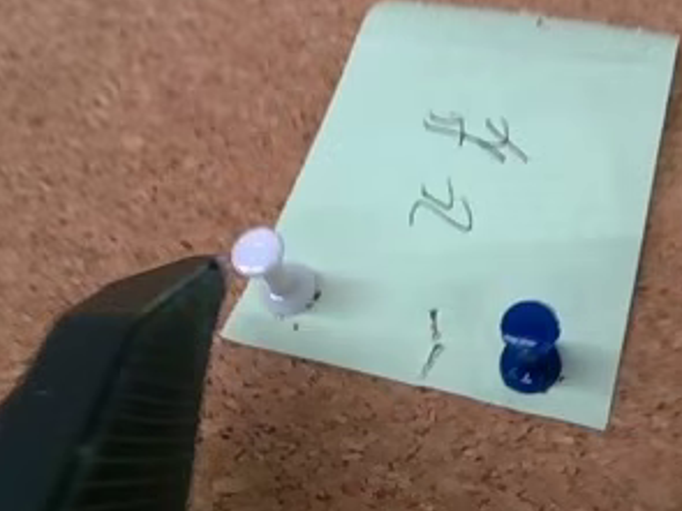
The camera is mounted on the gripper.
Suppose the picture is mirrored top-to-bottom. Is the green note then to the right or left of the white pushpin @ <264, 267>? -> Right.
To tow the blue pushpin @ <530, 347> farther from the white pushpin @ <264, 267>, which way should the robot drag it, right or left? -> Right.
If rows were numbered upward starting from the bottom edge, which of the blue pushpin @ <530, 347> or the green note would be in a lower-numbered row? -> The blue pushpin.
